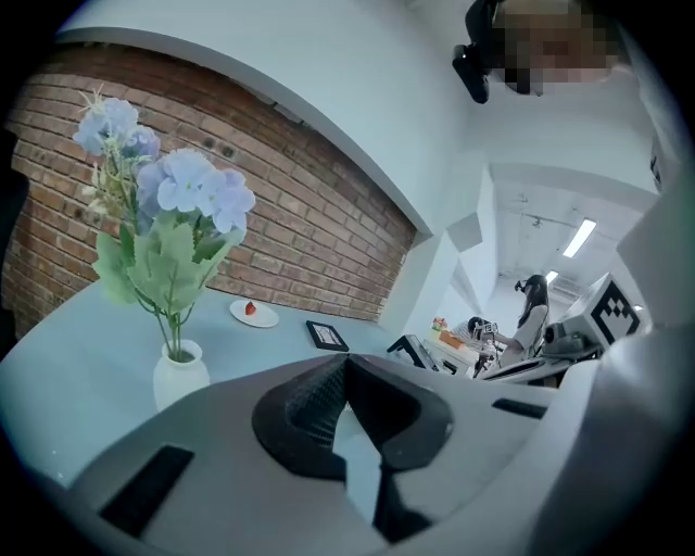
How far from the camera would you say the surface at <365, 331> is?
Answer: 77.5 centimetres
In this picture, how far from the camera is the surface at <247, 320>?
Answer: 40.0 centimetres
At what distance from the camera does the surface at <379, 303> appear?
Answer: 102.6 centimetres
